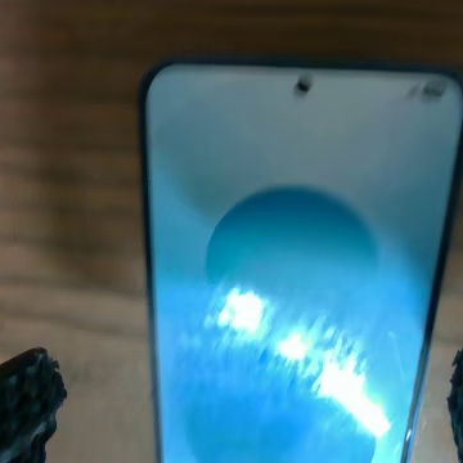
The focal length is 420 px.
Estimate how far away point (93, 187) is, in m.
0.11
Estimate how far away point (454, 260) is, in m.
0.11
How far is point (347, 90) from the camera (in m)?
0.09
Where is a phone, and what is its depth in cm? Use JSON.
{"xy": [302, 162], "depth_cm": 9.1}
